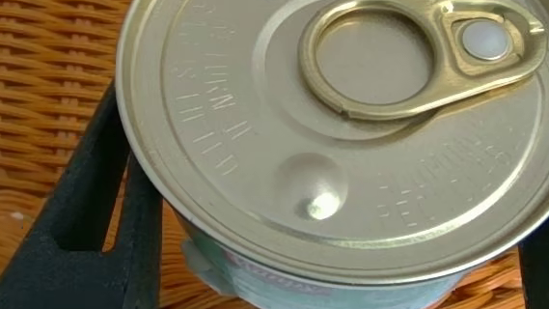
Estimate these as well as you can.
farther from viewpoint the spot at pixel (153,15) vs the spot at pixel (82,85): spot at pixel (82,85)
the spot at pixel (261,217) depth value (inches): 3.3
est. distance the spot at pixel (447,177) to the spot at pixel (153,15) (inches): 2.0
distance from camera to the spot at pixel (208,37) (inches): 3.8
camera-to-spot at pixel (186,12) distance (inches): 3.8
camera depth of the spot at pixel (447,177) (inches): 3.4
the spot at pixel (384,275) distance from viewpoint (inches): 3.2
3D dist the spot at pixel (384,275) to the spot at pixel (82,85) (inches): 6.4
